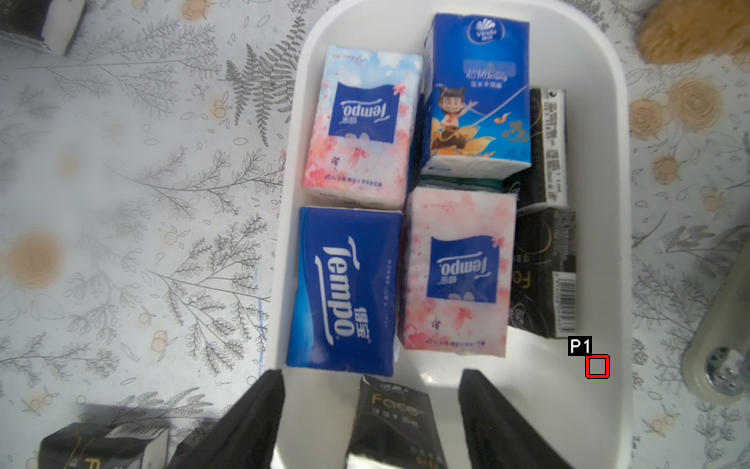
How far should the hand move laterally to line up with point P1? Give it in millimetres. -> right by 110
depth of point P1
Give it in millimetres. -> 129
